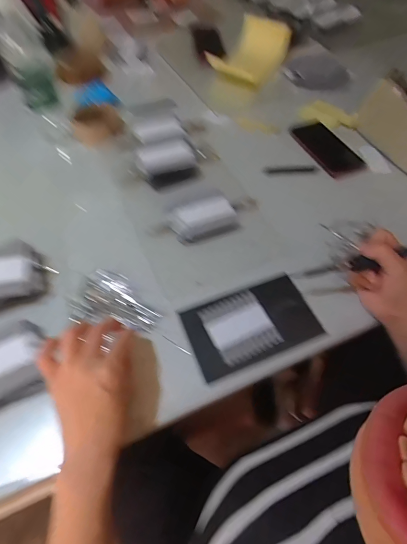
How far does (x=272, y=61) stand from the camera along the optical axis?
95.1 centimetres

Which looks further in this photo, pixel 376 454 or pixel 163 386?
pixel 163 386

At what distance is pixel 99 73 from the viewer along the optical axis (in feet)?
2.731

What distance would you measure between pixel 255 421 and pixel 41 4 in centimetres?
117.4

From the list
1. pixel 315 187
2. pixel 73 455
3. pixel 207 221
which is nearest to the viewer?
pixel 73 455

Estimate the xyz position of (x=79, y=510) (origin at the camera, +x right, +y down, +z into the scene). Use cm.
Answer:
(-10.5, 20.2, 27.1)

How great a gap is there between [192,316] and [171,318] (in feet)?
0.092

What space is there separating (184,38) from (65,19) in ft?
1.024

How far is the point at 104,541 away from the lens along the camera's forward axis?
27.0 centimetres

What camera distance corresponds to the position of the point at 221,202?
52.1 centimetres

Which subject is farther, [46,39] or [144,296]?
[46,39]

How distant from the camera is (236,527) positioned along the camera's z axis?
9.90 inches

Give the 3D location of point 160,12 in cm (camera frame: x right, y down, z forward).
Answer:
(-13.9, -83.1, 102.7)

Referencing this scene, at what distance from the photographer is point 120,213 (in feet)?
1.689

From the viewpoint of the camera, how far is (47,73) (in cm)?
54.1

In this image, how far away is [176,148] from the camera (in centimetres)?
57.2

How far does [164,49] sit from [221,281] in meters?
0.736

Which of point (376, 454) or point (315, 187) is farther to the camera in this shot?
point (315, 187)

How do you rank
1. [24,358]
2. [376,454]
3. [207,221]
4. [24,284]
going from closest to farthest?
[376,454] < [24,358] < [24,284] < [207,221]

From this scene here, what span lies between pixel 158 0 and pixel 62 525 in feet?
4.395

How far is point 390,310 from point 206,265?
0.244 metres

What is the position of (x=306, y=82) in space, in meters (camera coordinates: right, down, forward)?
(0.242, -0.445, 0.752)

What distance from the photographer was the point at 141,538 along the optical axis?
0.459 metres
